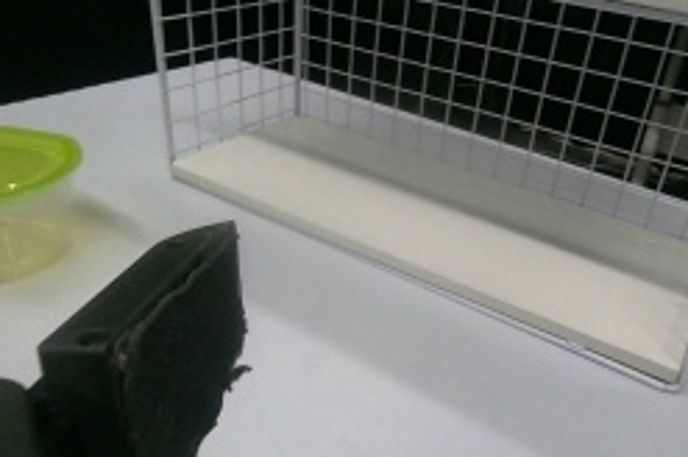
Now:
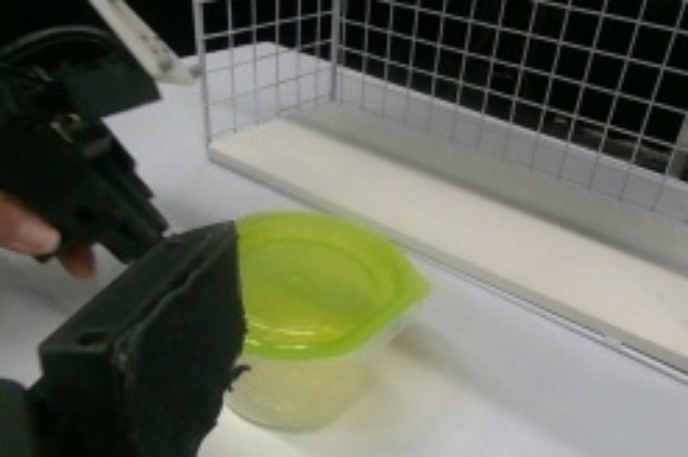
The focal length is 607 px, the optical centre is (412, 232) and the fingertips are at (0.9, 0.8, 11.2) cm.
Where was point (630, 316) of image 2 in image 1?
[594, 321]
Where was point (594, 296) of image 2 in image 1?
[558, 302]
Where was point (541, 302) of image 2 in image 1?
[505, 309]
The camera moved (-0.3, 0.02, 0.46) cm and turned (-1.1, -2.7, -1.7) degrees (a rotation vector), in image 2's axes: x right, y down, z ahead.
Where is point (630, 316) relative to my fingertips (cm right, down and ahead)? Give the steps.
In image 1: (594, 321)
Lens distortion: small
Without the rotation = (594, 321) rotated by (1.1, 2.7, 1.7) degrees = (622, 316)
Parallax in x = 622 - 630 = -8 px, too small to triangulate
Estimated depth ~ 34.5 cm
Right of the camera = (x - centre x) * depth / focal length = (630 - 412) * 34.5 / 607 = 12.4 cm
Down from the camera = (y - centre y) * depth / focal length = (316 - 232) * 34.5 / 607 = 4.8 cm
From the fingertips = (right, down, depth) - fingertips = (12.4, 4.8, 34.5) - (0.9, 0.8, 11.2) = (11.5, 4.0, 23.3) cm
Would the fingertips close on that exact spot? no
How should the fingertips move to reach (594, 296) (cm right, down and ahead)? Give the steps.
In image 1: (558, 302)
Lens distortion: small
Without the rotation = (558, 302) rotated by (1.1, 2.7, 1.7) degrees = (586, 296)
Parallax in x = 586 - 594 = -8 px, too small to triangulate
Estimated depth ~ 35.7 cm
Right of the camera = (x - centre x) * depth / focal length = (594 - 412) * 35.7 / 607 = 10.7 cm
Down from the camera = (y - centre y) * depth / focal length = (296 - 232) * 35.7 / 607 = 3.8 cm
From the fingertips = (right, down, depth) - fingertips = (10.7, 3.8, 35.7) - (0.9, 0.8, 11.2) = (9.8, 3.0, 24.5) cm
Would the fingertips close on that exact spot? no
